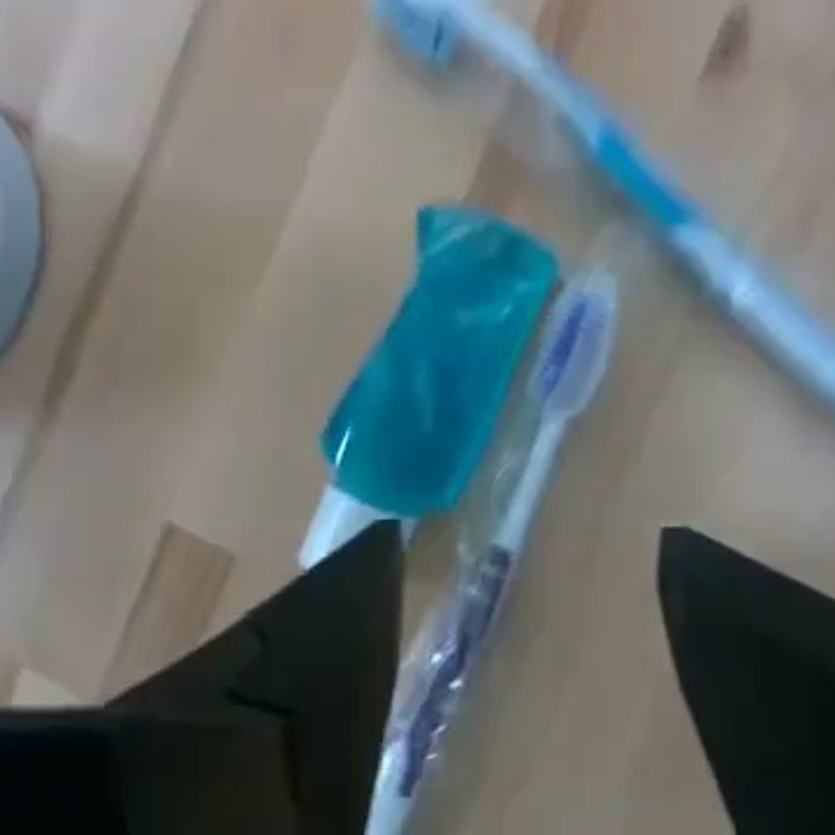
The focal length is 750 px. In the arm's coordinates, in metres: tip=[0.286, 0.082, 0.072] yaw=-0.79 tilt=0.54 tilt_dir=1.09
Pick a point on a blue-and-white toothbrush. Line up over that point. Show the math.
Blue-and-white toothbrush: at (690, 233)
Going straight down, the gripper lands at: (561, 553)
Offset right in the picture ≈ 0.031 m
Offset up in the picture ≈ 0.071 m
Picture right, in the arm's axes = (cos(yaw), sin(yaw)) = (cos(-0.79), sin(-0.79)) = (0.704, -0.710)
Picture up, in the arm's axes = (-sin(yaw), cos(yaw)) = (0.710, 0.704)
Move = offset right × picture right + offset up × picture up = 0.031 × (0.704, -0.710) + 0.071 × (0.710, 0.704) = (0.072, 0.028) m
Goal = tip + move = (0.286, 0.082) + (0.072, 0.028) = (0.358, 0.110) m
Length of the move = √(0.072² + 0.028²) = 0.077 m
Already lined up (within 0.02 m)? 0.077 ≥ 0.02, so no
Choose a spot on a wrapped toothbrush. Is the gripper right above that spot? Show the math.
Wrapped toothbrush: at (502, 523)
Going straight down, the gripper lands at: (561, 553)
Offset right in the picture ≈ -0.014 m
Offset up in the picture ≈ 0.007 m
Picture right, in the arm's axes = (cos(yaw), sin(yaw)) = (cos(-0.79), sin(-0.79)) = (0.704, -0.710)
Picture up, in the arm's axes = (-sin(yaw), cos(yaw)) = (0.710, 0.704)
Move = offset right × picture right + offset up × picture up = -0.014 × (0.704, -0.710) + 0.007 × (0.710, 0.704) = (-0.005, 0.015) m
Goal = tip + move = (0.286, 0.082) + (-0.005, 0.015) = (0.281, 0.097) m
Length of the move = √((-0.005)² + 0.015²) = 0.016 m
Lined up (within 0.02 m)? 0.016 < 0.02, so yes
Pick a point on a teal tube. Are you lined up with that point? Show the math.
Teal tube: at (423, 374)
Going straight down, the gripper lands at: (561, 553)
Offset right in the picture ≈ -0.029 m
Offset up in the picture ≈ 0.039 m
Picture right, in the arm's axes = (cos(yaw), sin(yaw)) = (cos(-0.79), sin(-0.79)) = (0.704, -0.710)
Picture up, in the arm's axes = (-sin(yaw), cos(yaw)) = (0.710, 0.704)
Move = offset right × picture right + offset up × picture up = -0.029 × (0.704, -0.710) + 0.039 × (0.710, 0.704) = (0.007, 0.048) m
Goal = tip + move = (0.286, 0.082) + (0.007, 0.048) = (0.293, 0.130) m
Length of the move = √(0.007² + 0.048²) = 0.049 m
Lined up (within 0.02 m)? 0.049 ≥ 0.02, so no
